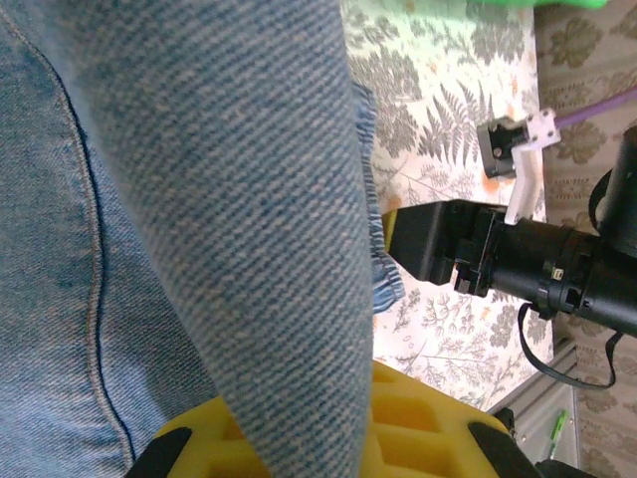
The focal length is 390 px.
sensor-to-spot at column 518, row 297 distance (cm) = 27.1
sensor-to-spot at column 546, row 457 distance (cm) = 60.7
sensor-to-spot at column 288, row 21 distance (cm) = 5.5
